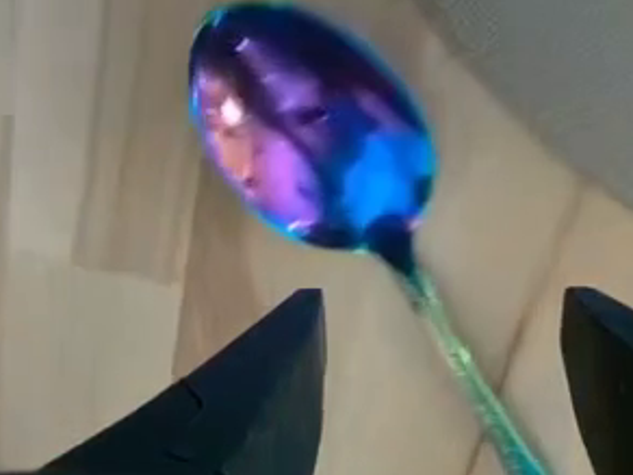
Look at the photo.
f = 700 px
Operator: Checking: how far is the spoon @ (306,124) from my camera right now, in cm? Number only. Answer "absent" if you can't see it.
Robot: 15.3
